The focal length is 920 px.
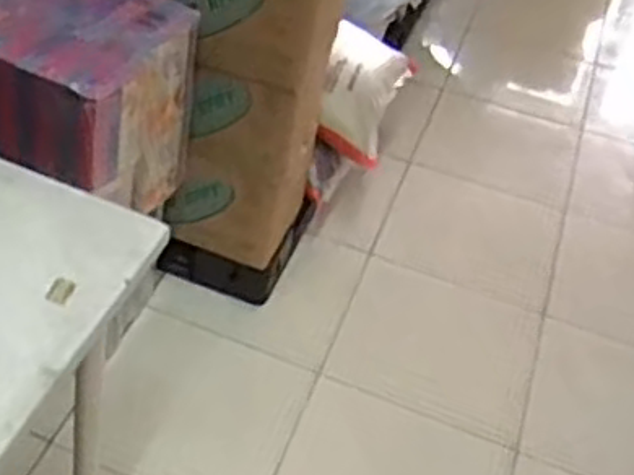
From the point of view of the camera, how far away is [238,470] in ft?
5.64

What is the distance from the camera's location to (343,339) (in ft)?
6.68

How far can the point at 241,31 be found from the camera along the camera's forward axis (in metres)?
1.69

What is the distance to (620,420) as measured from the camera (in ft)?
6.44

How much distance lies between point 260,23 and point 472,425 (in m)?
0.92

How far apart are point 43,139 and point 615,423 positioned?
4.142ft

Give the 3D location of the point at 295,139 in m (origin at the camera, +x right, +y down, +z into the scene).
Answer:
(-0.048, -0.201, 1.886)

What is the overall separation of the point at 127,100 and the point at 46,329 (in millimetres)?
540

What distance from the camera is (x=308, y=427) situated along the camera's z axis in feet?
6.05

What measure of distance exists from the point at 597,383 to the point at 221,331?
79.8cm

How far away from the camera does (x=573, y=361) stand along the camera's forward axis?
7.027 ft

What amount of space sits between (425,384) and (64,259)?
1.11 metres

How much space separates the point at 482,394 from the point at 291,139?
0.67 meters

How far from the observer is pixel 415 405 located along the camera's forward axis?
6.439 feet

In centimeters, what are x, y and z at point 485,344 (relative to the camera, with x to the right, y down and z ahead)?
(36.5, 23.6, 216.0)

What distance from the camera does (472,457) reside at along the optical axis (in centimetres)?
189.5

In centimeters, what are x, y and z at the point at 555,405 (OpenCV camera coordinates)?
(47.5, 34.2, 200.5)

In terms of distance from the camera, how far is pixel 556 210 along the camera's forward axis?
2591 mm
